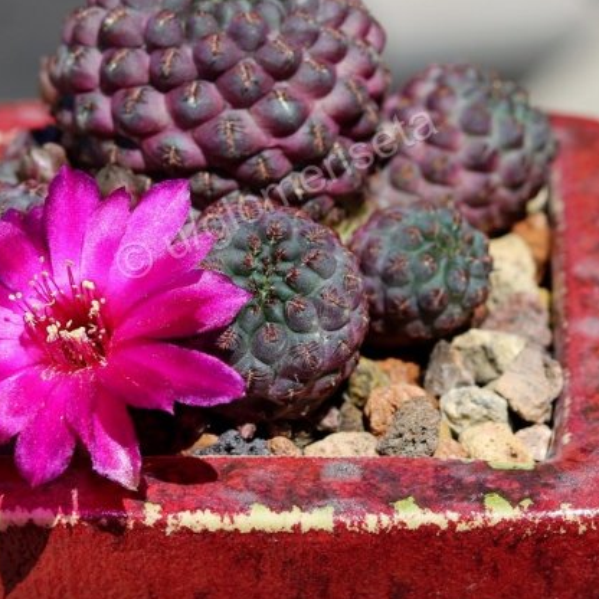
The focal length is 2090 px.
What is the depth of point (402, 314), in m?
0.27
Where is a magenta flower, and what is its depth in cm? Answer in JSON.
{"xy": [75, 327], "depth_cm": 25.7}
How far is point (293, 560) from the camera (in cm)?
25.0
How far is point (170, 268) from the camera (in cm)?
25.2
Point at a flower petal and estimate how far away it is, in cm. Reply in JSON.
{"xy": [180, 372], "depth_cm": 24.3}
